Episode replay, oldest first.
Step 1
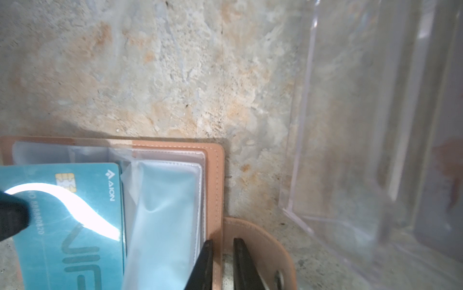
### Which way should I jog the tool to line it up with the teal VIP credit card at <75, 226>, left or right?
Left.

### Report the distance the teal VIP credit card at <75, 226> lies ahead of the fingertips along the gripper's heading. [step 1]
About 7mm.

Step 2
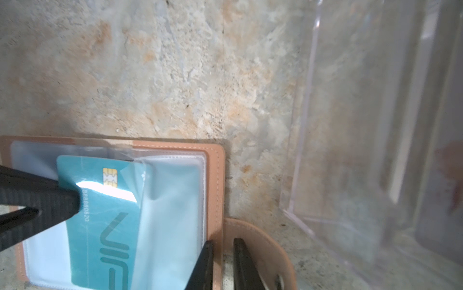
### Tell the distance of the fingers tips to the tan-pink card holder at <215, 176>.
About 39mm.

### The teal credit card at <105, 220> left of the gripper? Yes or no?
Yes.

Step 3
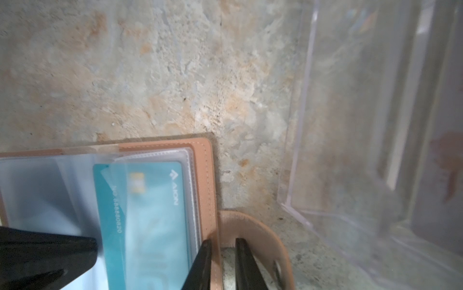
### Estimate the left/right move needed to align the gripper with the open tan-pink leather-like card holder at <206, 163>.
Left 11mm.

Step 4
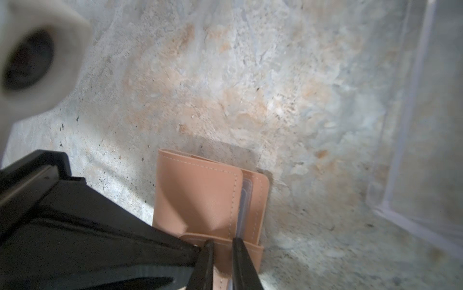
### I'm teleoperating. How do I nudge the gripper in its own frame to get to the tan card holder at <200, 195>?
Left 19mm, up 9mm, forward 31mm.

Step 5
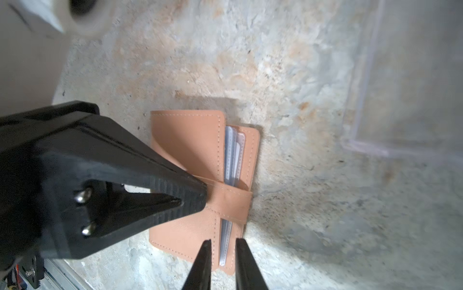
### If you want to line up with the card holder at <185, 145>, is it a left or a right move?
Left.

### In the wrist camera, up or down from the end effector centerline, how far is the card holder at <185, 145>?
Up 36mm.

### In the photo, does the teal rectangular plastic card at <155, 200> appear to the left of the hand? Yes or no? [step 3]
Yes.

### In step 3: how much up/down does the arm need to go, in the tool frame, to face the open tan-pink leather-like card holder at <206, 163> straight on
Up 41mm.

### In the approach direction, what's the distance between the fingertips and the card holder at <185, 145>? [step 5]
About 54mm.

